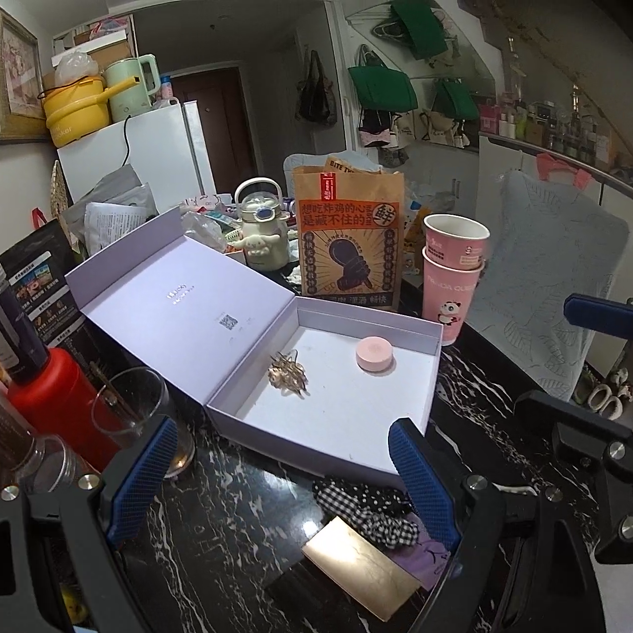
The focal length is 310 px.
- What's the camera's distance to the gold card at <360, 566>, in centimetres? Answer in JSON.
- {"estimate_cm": 18.6}
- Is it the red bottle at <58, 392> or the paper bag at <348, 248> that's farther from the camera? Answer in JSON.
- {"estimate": "paper bag"}
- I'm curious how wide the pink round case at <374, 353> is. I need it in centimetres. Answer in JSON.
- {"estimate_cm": 5.1}
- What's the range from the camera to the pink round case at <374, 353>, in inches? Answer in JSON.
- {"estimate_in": 15.2}
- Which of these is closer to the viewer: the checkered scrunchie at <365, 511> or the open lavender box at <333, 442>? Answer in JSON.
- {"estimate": "checkered scrunchie"}
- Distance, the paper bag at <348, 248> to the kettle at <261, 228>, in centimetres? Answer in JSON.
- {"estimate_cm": 22.2}
